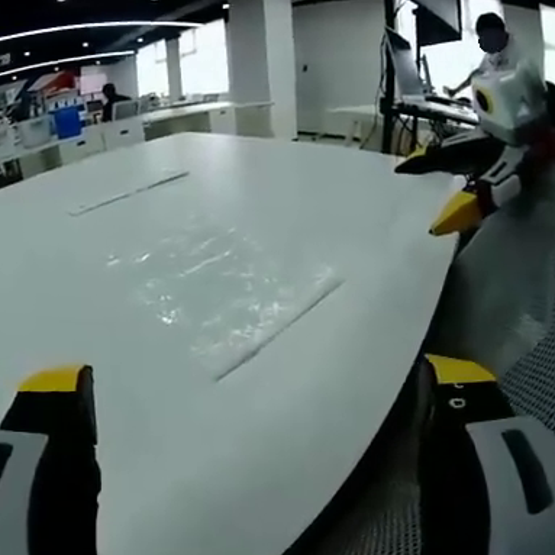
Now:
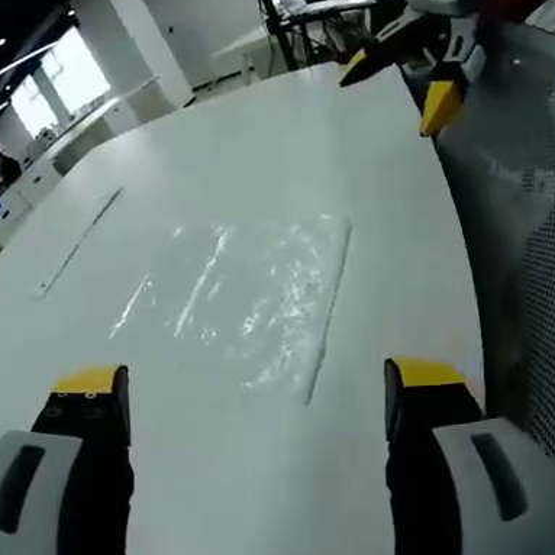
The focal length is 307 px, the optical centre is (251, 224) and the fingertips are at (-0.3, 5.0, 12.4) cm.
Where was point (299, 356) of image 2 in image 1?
[233, 349]
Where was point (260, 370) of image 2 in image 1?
[197, 343]
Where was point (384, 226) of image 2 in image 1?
[365, 295]
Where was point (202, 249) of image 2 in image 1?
[218, 246]
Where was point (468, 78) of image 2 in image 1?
[494, 200]
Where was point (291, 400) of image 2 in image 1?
[205, 374]
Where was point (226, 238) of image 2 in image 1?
[239, 248]
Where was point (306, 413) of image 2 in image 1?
[212, 387]
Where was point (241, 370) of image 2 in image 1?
[184, 337]
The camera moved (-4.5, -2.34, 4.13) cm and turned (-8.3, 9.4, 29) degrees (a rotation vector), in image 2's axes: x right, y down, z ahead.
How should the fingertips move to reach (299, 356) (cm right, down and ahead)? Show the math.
Same point in image 1: (233, 349)
Lens distortion: small
Without the rotation = (233, 349) rotated by (8.3, -9.4, -29) degrees = (236, 308)
Shift in x = 236 − 299 = -63 px
Pixels from centre = 236 − 251 = -15 px
Depth = (focal length × move right − pixels from centre × move ahead) ÷ shift = (307 × (-4.5) − (-15) × 4.13) ÷ (-63) = (-1381.5 − (-61.95)) ÷ (-63) = -1319.55 ÷ (-63) = 20.9 cm
Right of the camera ≈ 3.6 cm
Down from the camera ≈ 9.8 cm
Offset = (right, down, depth) − fingertips = (3.6, 9.8, 20.9) − (-0.3, 5.0, 12.4) = (3.9, 4.8, 8.5) cm
Is that point where the fingertips would close? no
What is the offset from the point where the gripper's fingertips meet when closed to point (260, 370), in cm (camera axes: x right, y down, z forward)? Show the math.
Same point in image 1: (197, 343)
Lens distortion: large, but it has little effect on this depth
Without the rotation = (197, 343) rotated by (8.3, -9.4, -29) degrees = (203, 321)
Shift in x = 203 − 260 = -57 px
Pixels from centre = 203 − 251 = -48 px
Depth = (focal length × move right − pixels from centre × move ahead) ÷ shift = (307 × (-4.5) − (-48) × 4.13) ÷ (-57) = (-1381.5 − (-198.24)) ÷ (-57) = -1183.26 ÷ (-57) = 20.8 cm
Right of the camera ≈ 0.7 cm
Down from the camera ≈ 10.8 cm
Offset = (right, down, depth) − fingertips = (0.7, 10.8, 20.8) − (-0.3, 5.0, 12.4) = (1.0, 5.8, 8.4) cm
Is that point where the fingertips would close? no
